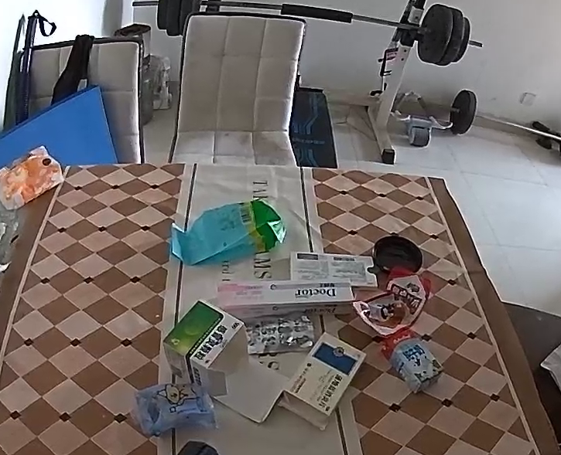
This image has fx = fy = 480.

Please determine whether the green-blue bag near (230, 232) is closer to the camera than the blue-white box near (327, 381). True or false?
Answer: False.
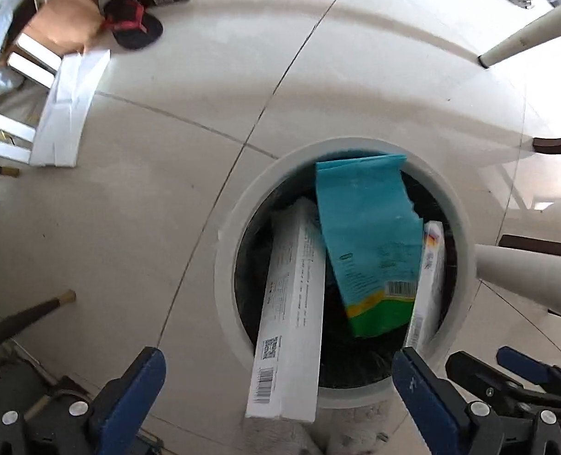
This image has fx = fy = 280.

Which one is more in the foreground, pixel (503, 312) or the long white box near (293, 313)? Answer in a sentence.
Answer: When pixel (503, 312) and the long white box near (293, 313) are compared by distance to the camera, the closer is the long white box near (293, 313).
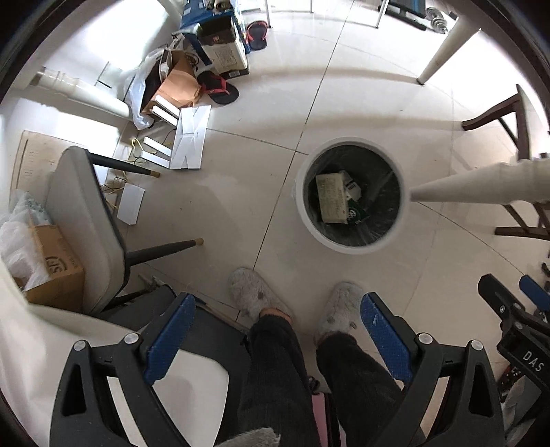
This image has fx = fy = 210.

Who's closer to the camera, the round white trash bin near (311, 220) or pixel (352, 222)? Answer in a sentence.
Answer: Comparing how far the round white trash bin near (311, 220) and pixel (352, 222) are from the camera, the nearer is the round white trash bin near (311, 220).
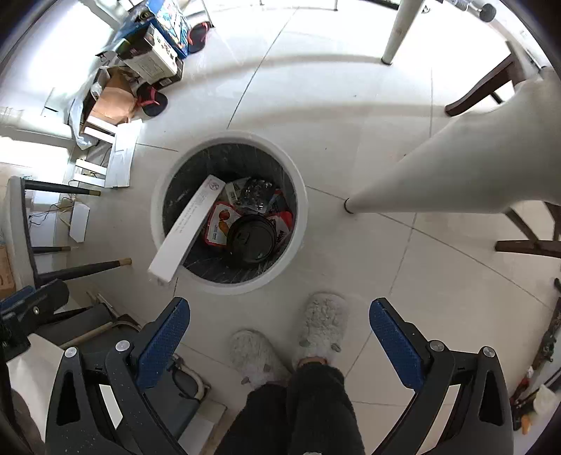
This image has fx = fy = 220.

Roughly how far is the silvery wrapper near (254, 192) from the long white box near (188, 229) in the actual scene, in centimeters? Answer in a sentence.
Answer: The distance separating the silvery wrapper near (254, 192) and the long white box near (188, 229) is roughly 15.5 cm.
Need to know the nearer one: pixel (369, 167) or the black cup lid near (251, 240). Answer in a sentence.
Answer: Measured from the camera, the closer of pixel (369, 167) and the black cup lid near (251, 240) is the black cup lid near (251, 240).
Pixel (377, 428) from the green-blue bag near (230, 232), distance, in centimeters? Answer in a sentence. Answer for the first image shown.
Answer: The Euclidean distance from pixel (377, 428) to the green-blue bag near (230, 232) measures 39.5 cm.
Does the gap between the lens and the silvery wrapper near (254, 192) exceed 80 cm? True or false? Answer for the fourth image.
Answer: False.
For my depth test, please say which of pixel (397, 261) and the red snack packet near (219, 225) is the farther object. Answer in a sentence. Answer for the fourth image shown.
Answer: Of pixel (397, 261) and the red snack packet near (219, 225), the one with the larger depth is pixel (397, 261).
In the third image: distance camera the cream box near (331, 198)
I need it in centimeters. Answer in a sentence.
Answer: Along the camera's viewing axis, the cream box near (331, 198) is 51.6 cm out.
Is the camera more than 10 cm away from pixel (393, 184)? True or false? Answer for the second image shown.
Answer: True.
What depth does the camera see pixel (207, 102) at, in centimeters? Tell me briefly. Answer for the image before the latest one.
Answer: Pixel (207, 102) is at a depth of 69.3 cm.
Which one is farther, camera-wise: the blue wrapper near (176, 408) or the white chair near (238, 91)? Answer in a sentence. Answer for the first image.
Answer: Given the blue wrapper near (176, 408) and the white chair near (238, 91), the farther one from the lens is the white chair.
